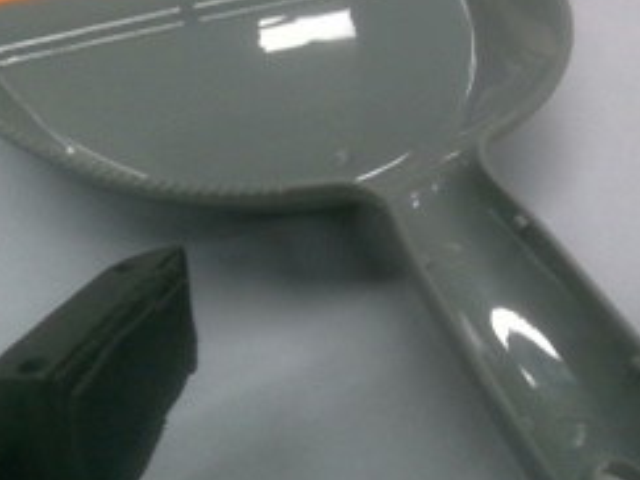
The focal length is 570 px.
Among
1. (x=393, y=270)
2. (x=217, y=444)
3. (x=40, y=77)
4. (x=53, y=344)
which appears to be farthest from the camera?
(x=40, y=77)

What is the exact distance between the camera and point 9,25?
193 mm

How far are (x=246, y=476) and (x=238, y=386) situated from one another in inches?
0.76

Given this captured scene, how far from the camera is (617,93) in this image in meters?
0.187

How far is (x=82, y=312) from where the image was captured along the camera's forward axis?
2.96 inches

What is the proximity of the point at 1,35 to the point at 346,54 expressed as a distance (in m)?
0.109

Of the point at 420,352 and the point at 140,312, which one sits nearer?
the point at 140,312

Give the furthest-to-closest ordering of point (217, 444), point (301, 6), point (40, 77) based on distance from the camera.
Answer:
point (301, 6) → point (40, 77) → point (217, 444)

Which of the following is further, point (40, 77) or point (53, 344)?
point (40, 77)

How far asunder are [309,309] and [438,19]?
12.6cm

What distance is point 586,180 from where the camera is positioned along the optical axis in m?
0.165

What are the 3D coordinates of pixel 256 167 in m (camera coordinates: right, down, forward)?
(-0.017, -0.021, 0.165)

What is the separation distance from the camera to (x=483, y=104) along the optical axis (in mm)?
182

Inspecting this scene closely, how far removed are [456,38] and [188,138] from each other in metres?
0.102

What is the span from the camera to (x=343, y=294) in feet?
0.472

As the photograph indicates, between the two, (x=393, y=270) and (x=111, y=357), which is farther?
(x=393, y=270)

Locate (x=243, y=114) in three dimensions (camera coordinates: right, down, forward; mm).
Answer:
(-23, -38, 176)

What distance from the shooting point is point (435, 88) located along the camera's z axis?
0.186m

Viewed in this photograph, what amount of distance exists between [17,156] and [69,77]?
0.032 metres

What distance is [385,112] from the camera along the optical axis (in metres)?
0.179

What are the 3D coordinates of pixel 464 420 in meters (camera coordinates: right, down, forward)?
(0.033, 0.041, 0.126)

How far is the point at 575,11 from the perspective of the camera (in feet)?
0.698

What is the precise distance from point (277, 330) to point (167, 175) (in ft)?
0.185
